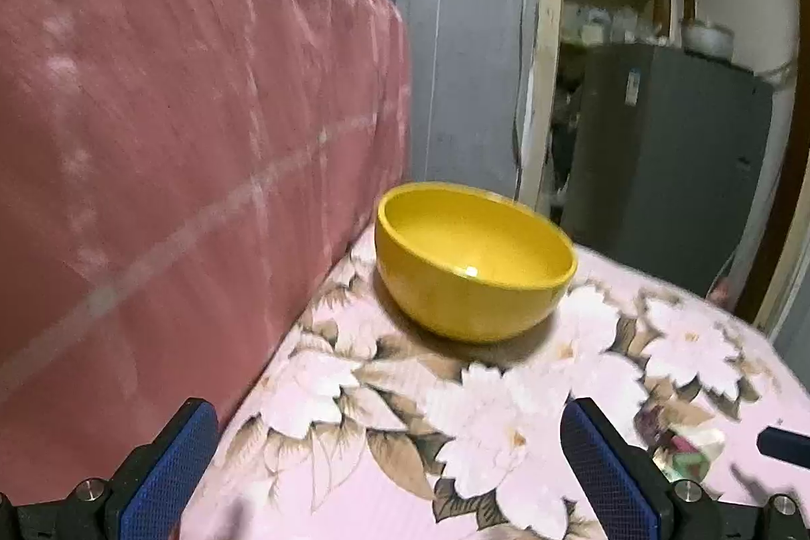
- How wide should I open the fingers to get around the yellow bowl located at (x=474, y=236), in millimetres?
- 113 mm.
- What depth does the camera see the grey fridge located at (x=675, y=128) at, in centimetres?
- 82.1 cm.
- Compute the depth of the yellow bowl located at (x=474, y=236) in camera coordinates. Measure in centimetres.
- 31.9 cm.
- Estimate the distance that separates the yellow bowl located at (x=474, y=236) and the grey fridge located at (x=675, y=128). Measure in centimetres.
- 92.7 cm.
